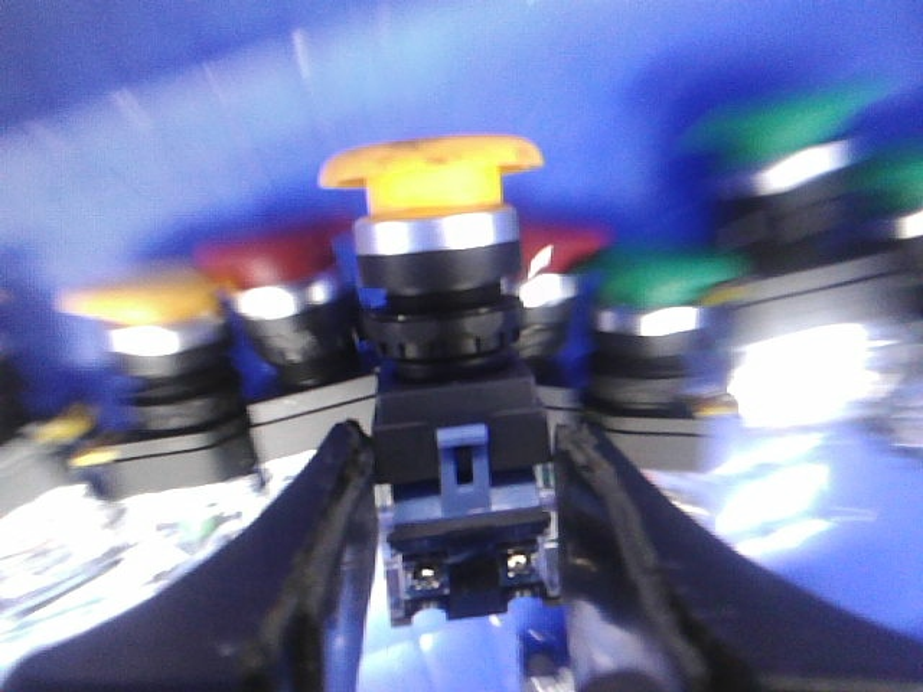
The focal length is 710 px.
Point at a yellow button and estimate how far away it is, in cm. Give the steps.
Pixel: (437, 176)
Edge pixels: (324, 187), (538, 166)
Apparent span = √((538 - 324)² + (187 - 166)²) = 215 px
Actual span ≈ 3.7 cm
Distance from the camera = focal length × actual span / apparent span = 710 × 3.7 / 215 = 12.2 cm
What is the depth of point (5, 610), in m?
0.185
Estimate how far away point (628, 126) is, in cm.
19.9
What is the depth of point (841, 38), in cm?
19.6
